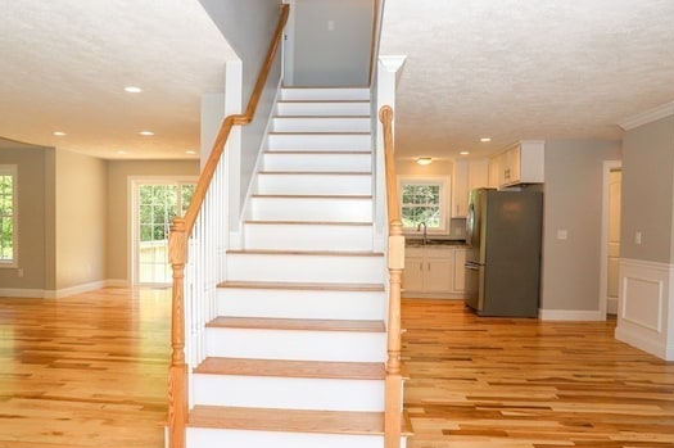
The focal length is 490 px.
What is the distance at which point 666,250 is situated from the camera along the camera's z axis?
4622mm

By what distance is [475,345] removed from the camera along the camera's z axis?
4.99 metres

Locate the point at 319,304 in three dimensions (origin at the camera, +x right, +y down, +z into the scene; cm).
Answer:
(-12, 53, 313)

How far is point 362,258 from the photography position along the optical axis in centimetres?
339

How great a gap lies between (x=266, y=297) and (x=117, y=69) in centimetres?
214

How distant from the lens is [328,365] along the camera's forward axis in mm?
2767

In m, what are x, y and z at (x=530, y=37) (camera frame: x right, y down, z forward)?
(1.19, -1.14, 3.04)

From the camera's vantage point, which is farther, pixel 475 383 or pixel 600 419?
pixel 475 383

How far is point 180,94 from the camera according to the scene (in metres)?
4.45

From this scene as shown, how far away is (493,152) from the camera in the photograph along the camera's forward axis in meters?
7.58

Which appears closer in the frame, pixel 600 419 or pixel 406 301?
pixel 600 419

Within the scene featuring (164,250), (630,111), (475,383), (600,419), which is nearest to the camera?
(600,419)

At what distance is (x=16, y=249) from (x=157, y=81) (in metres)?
5.51

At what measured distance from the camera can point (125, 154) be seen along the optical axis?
333 inches

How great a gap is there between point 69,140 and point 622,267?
7372mm

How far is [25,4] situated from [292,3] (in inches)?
183

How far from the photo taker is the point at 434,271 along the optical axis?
8020 millimetres

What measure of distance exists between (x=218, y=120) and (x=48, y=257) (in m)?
5.02

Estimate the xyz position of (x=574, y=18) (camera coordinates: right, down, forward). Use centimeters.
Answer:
(131, -113, 275)

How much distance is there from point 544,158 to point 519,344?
273 centimetres

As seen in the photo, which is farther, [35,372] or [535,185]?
[535,185]

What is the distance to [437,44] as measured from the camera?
124 inches

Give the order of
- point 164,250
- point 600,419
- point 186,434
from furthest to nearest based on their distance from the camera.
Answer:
point 164,250 > point 600,419 > point 186,434
